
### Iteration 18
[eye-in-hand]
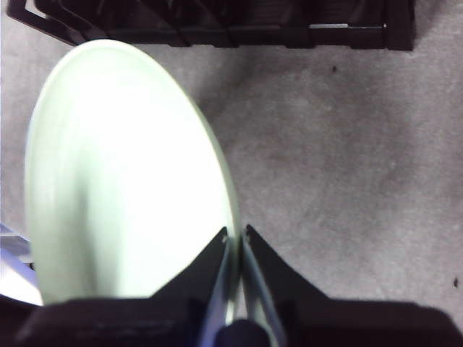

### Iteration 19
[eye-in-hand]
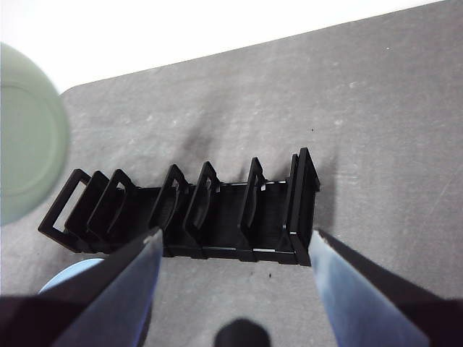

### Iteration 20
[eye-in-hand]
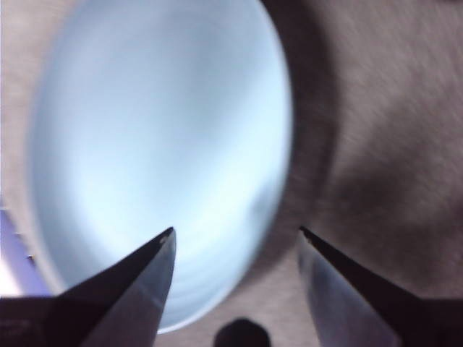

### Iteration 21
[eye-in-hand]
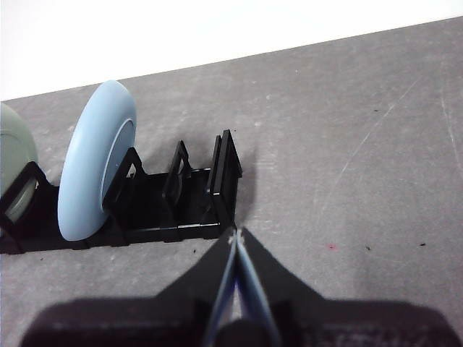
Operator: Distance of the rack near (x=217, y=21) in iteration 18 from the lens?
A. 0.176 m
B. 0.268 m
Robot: B. 0.268 m
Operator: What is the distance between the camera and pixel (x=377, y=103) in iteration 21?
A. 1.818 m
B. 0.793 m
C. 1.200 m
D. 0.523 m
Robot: D. 0.523 m
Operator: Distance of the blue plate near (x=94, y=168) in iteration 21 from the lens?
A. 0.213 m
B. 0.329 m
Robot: B. 0.329 m
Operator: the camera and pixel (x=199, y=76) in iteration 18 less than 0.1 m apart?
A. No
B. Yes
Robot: A. No
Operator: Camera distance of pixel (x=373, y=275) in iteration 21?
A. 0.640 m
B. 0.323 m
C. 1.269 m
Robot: B. 0.323 m
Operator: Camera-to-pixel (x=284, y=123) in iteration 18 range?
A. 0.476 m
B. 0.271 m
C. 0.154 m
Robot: B. 0.271 m
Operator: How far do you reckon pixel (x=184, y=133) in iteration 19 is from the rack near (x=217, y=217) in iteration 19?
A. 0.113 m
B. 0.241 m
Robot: B. 0.241 m
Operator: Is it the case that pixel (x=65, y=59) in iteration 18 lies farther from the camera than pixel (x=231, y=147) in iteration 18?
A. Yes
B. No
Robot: B. No
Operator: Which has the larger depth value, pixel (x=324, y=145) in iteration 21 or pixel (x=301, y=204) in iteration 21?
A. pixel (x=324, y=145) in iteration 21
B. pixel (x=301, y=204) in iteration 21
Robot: A. pixel (x=324, y=145) in iteration 21
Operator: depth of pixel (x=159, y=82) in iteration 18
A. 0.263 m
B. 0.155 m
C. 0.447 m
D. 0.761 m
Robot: B. 0.155 m
